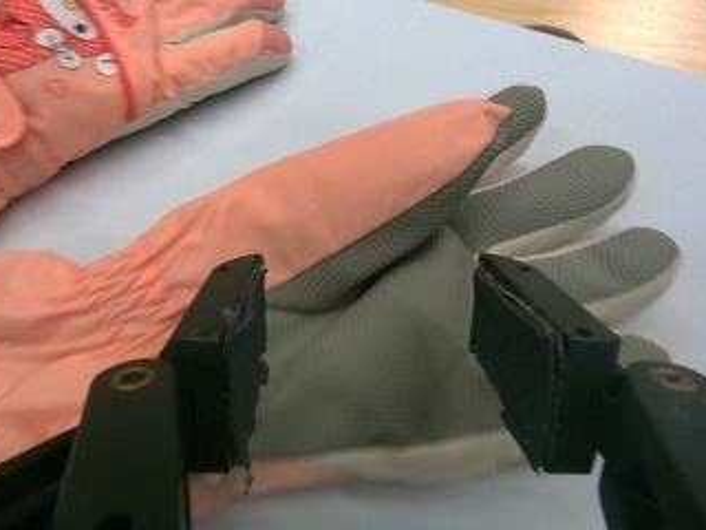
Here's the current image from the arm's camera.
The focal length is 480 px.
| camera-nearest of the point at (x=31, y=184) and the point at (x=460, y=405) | The point at (x=460, y=405). |
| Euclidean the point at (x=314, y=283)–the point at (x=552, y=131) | 132 mm. |
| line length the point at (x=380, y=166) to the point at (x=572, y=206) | 72 mm. |
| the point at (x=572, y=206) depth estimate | 174 mm. |
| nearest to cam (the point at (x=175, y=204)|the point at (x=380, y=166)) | The point at (x=380, y=166). |
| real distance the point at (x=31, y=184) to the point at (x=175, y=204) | 56 mm. |
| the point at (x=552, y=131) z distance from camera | 214 mm. |
